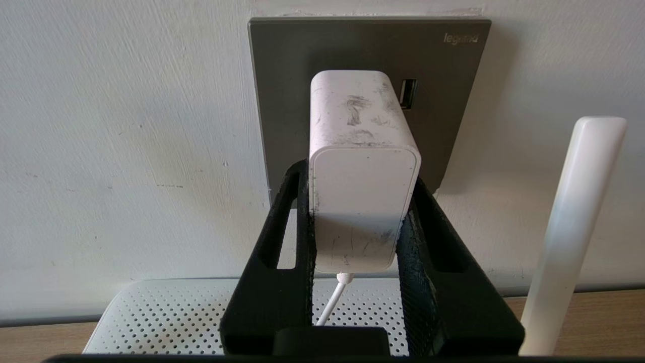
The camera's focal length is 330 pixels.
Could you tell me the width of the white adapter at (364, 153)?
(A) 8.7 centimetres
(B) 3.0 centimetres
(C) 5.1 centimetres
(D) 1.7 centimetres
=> (B)
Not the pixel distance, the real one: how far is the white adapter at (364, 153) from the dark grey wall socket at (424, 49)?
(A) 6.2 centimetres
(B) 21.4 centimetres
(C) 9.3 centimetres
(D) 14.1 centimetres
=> (A)
